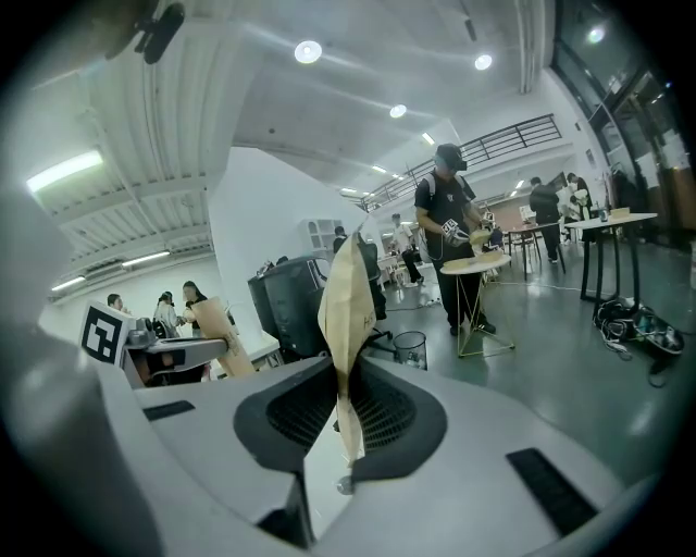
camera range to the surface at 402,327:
6.1 feet.
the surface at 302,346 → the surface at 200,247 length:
14.7 feet.
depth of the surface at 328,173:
23.2 feet.
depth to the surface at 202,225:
9.6 feet.
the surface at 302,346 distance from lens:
4.9 feet.
